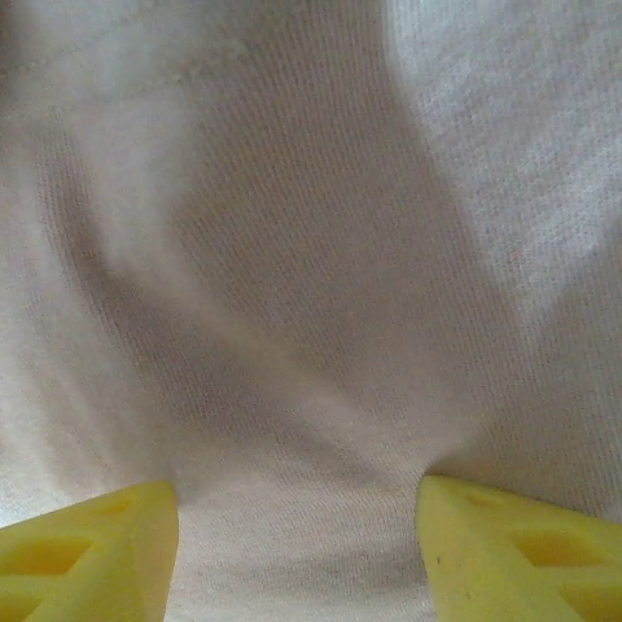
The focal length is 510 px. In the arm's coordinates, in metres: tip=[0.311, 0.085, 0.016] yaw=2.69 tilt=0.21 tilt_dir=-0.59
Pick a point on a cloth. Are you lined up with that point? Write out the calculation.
Cloth: at (288, 258)
Where the gripper would land: (305, 485)
Offset right in the image: about -0.001 m
Offset up in the image: about 0.046 m
Image right, in the arm's axes = (cos(yaw), sin(yaw)) = (cos(2.69), sin(2.69)) = (-0.900, 0.436)
Image up, in the arm's axes = (-sin(yaw), cos(yaw)) = (-0.436, -0.900)
Move = offset right * image right + offset up * image up = -0.001 * (-0.900, 0.436) + 0.046 * (-0.436, -0.900) = (-0.019, -0.042) m
Target = tip + move = (0.311, 0.085) + (-0.019, -0.042) = (0.292, 0.043) m
Length of the move = sqrt((-0.019)^2 + (-0.042)^2) = 0.046 m
Lined up (within 0.02 m)? 0.046 >= 0.02, so no
